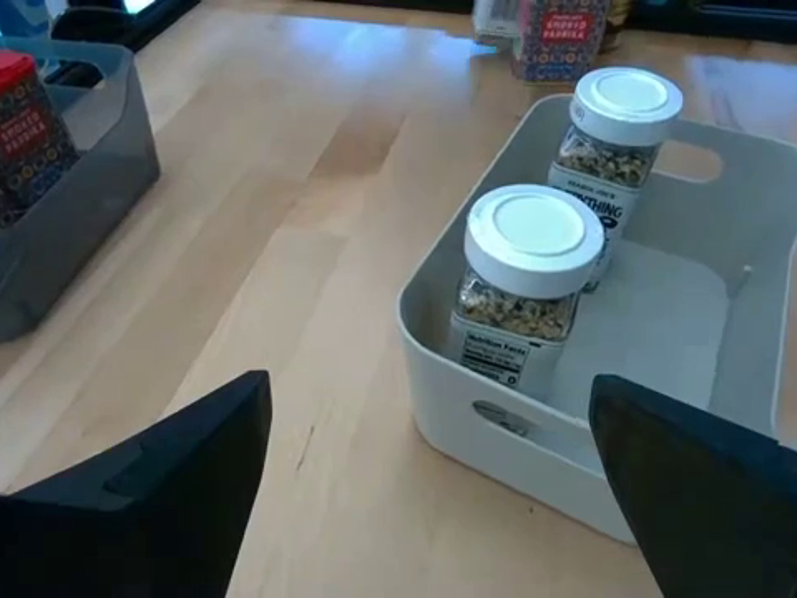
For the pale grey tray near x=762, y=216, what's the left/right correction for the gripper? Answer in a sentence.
In the left-right direction, the pale grey tray near x=762, y=216 is displaced from the claw by 19.1 cm right.
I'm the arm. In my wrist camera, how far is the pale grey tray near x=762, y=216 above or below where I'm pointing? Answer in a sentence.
In the gripper frame, the vertical correction needed to align with the pale grey tray near x=762, y=216 is 0.5 cm up.
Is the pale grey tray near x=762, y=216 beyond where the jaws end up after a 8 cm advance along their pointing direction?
Yes.
